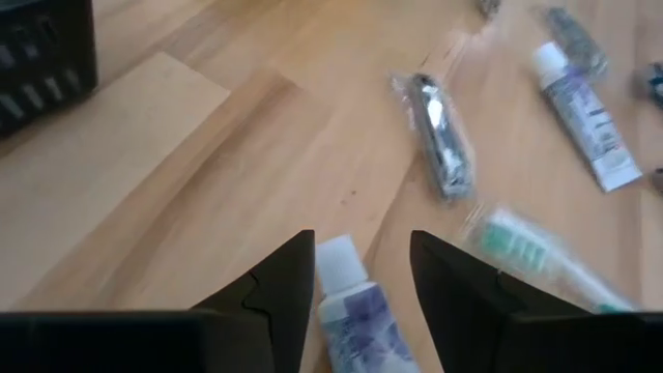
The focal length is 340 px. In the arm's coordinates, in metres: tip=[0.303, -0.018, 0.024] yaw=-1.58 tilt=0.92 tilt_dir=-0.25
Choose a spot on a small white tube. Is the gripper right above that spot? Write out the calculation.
Small white tube: at (352, 310)
Going straight down, the gripper lands at: (341, 270)
Gap right in the image ≈ 0.001 m
Gap up in the image ≈ -0.016 m
Image right, in the arm's axes = (cos(yaw), sin(yaw)) = (cos(-1.58), sin(-1.58)) = (-0.009, -1.000)
Image up, in the arm's axes = (-sin(yaw), cos(yaw)) = (1.000, -0.009)
Move = gap right × image right + gap up × image up = 0.001 × (-0.009, -1.000) + (-0.016) × (1.000, -0.009) = (-0.016, -0.001) m
New position = tip + move = (0.303, -0.018) + (-0.016, -0.001) = (0.287, -0.019) m
Distance to move = √((-0.016)² + (-0.001)²) = 0.016 m
Lined up (within 0.02 m)? 0.016 < 0.02, so yes
